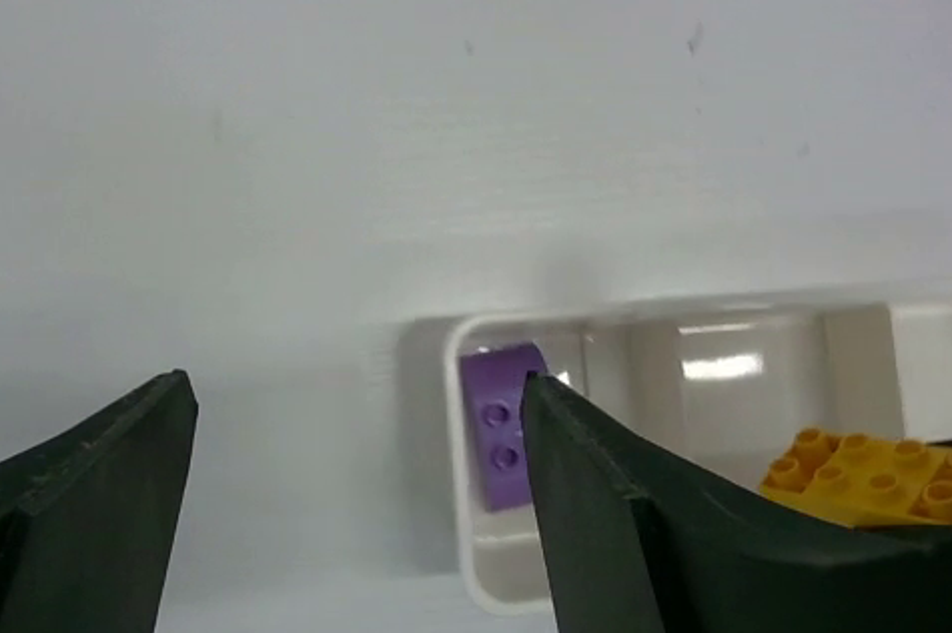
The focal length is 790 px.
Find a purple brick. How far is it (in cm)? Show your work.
Pixel: (496, 373)
Endpoints: (498, 349), (527, 502)
Apparent size = √((527 - 498)² + (502 - 349)²) = 156 px
Actual size ≈ 5.9 cm
Distance from the camera = focal length × actual size / apparent size = 790 × 5.9 / 156 = 29.9 cm
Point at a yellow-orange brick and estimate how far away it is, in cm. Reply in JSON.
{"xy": [852, 481], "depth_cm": 23.8}
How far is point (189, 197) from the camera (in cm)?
31.0
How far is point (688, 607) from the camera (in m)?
0.07
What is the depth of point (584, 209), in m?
0.33
